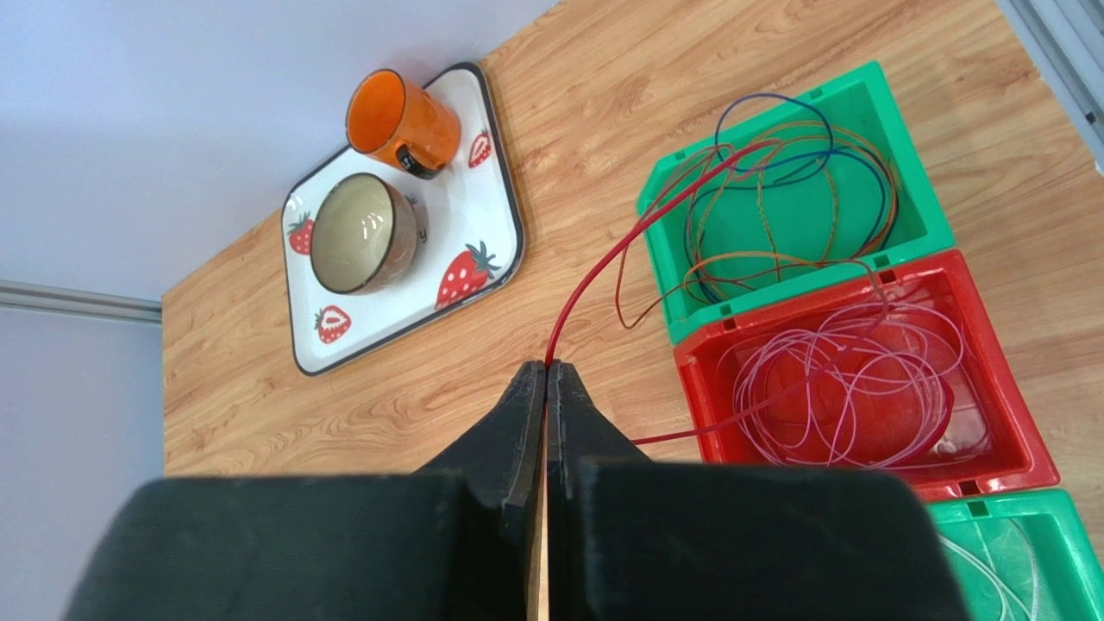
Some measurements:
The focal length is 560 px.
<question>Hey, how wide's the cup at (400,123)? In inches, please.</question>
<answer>3.2 inches</answer>
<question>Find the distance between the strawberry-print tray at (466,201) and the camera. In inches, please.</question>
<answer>23.0 inches</answer>
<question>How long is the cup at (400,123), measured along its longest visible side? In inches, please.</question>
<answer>4.6 inches</answer>
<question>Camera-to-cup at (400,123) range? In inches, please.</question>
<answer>20.8 inches</answer>
